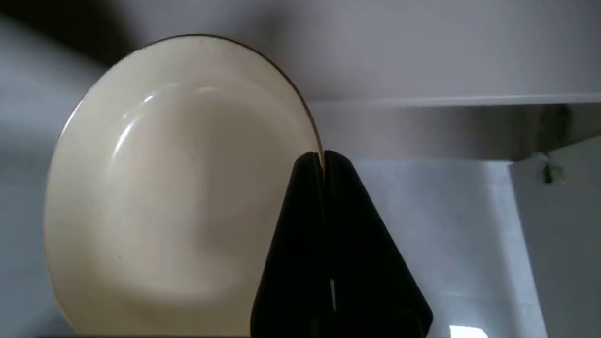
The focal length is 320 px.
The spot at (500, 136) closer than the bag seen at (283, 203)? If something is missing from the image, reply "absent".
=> absent
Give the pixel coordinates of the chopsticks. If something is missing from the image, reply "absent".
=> absent
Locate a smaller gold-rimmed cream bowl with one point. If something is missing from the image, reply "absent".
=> (173, 180)
